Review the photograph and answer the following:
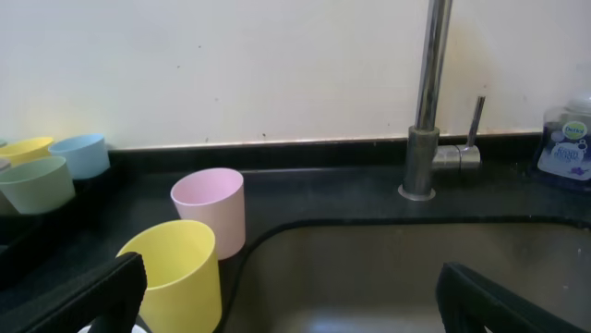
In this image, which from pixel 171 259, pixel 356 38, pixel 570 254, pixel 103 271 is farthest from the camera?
pixel 356 38

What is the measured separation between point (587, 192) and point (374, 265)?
29.1 centimetres

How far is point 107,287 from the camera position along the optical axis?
0.253 feet

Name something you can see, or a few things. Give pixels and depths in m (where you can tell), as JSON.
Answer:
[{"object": "pink cup", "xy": [211, 208], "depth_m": 0.282}, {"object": "faucet", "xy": [429, 92], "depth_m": 0.341}, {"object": "yellow cup", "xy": [176, 272]}, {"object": "soap bottle", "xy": [568, 139], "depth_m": 0.378}]

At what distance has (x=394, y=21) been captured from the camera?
400 mm

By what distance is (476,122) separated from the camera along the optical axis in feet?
1.18

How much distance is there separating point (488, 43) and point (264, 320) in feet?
1.48

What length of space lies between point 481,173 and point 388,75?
196mm

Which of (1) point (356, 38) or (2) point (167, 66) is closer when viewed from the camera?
(1) point (356, 38)

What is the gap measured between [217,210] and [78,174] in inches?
11.62

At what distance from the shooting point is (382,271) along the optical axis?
34.9 cm

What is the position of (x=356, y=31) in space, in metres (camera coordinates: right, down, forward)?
(0.086, -0.187, 0.409)

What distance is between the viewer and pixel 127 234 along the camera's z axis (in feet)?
1.25

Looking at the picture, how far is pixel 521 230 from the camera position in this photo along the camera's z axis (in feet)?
1.14

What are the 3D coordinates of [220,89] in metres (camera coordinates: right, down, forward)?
(-0.112, -0.122, 0.459)

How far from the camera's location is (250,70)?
443mm

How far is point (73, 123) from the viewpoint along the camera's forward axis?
505mm

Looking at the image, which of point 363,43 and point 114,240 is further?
point 363,43
